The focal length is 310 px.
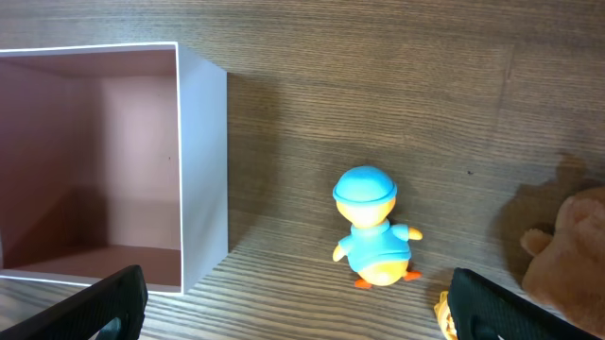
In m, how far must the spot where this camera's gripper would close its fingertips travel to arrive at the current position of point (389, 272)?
0.181

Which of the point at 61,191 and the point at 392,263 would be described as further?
the point at 61,191

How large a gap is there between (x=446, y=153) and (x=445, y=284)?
0.409ft

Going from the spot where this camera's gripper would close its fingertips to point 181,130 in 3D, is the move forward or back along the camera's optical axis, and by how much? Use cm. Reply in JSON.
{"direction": "forward", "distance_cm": 12.9}

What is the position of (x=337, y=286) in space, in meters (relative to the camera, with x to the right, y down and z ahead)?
(0.038, 0.118, 0.306)

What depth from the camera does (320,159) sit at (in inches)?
11.78

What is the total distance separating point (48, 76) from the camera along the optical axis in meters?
0.306

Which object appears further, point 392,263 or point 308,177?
point 308,177

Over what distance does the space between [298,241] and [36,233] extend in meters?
0.265

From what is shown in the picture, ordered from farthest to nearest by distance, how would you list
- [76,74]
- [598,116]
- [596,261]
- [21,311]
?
1. [21,311]
2. [76,74]
3. [598,116]
4. [596,261]

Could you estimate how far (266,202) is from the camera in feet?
1.022

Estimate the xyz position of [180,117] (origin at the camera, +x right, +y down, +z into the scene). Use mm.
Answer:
(-86, -37, 220)

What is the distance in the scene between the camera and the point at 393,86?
28.4 centimetres

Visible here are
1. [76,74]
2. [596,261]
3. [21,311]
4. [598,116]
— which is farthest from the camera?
[21,311]

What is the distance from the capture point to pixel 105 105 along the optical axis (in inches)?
13.01

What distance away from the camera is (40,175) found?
30.8cm

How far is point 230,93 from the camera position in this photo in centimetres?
30.9

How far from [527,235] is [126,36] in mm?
438

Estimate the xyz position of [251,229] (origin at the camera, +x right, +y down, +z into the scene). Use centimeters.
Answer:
(-4.9, 6.2, 31.6)

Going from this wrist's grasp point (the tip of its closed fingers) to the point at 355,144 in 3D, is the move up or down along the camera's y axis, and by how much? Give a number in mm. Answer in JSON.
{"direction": "up", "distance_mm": 59}

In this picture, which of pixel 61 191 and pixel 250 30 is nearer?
pixel 250 30

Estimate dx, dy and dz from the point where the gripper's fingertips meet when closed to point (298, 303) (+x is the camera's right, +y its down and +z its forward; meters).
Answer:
(-0.001, 0.104, 0.220)

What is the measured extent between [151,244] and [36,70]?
8.03 inches

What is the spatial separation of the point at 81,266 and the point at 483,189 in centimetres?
37.5

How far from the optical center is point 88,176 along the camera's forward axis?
1.117 feet

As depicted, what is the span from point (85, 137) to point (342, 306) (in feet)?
1.087

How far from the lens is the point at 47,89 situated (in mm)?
307
